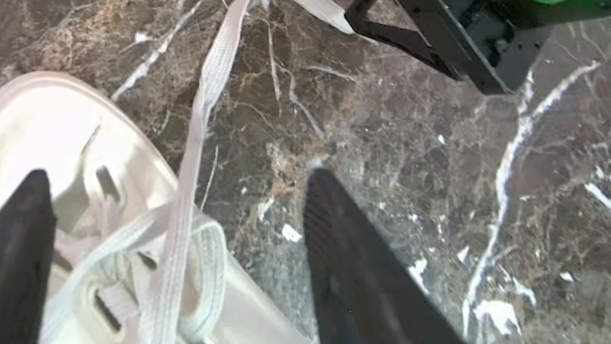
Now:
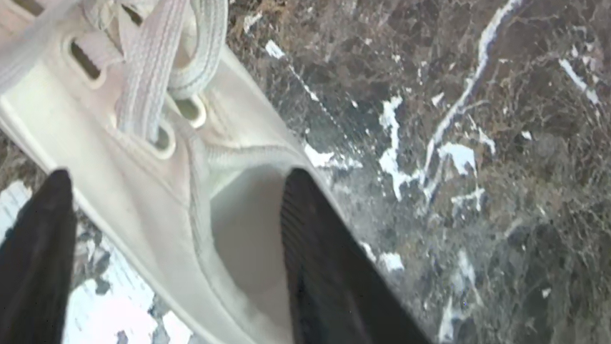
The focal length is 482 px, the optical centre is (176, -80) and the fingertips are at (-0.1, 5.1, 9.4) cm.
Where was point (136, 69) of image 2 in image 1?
[146, 337]
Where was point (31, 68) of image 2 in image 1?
[64, 324]
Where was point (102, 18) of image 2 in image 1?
[119, 268]
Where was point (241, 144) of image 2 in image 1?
out of view
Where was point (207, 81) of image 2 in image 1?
[215, 320]
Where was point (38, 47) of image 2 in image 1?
[67, 306]
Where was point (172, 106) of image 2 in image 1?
out of view
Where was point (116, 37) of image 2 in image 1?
[132, 286]
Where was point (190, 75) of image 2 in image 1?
[198, 319]
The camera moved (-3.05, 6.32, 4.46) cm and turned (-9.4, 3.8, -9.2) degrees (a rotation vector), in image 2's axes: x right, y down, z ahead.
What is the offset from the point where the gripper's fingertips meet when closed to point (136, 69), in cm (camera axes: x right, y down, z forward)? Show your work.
Match in image 1: (146, 337)
Lens distortion: small, but non-square pixels can throw off triangulation
Depth by eye ≈ 16.1 cm
Right of the camera ≈ -1.3 cm
Down from the camera ≈ 4.7 cm
Offset = (right, down, depth) − fingertips = (-1.3, 4.7, 16.1) − (-0.1, 5.1, 9.4) = (-1.2, -0.4, 6.7) cm
Between the fingers? no
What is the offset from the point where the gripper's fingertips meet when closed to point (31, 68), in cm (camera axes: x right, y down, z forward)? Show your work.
Match in image 1: (64, 324)
Lens distortion: small, but non-square pixels can throw off triangulation
Depth by eye ≈ 17.9 cm
Right of the camera ≈ -5.3 cm
Down from the camera ≈ 5.1 cm
Offset = (right, down, depth) − fingertips = (-5.3, 5.1, 17.9) − (-0.1, 5.1, 9.4) = (-5.2, 0.0, 8.5) cm
Between the fingers? no
